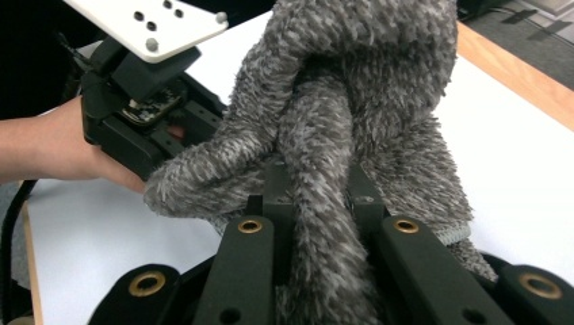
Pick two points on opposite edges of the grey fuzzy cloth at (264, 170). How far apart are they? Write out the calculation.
Physical size ~ 12.3 cm
Endpoints: (146, 188), (445, 144)
Size in pixels = sqrt((445 - 146)**2 + (188 - 144)**2) = 302 px
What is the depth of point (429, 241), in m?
0.07
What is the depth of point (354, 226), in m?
0.08
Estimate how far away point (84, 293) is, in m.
0.26
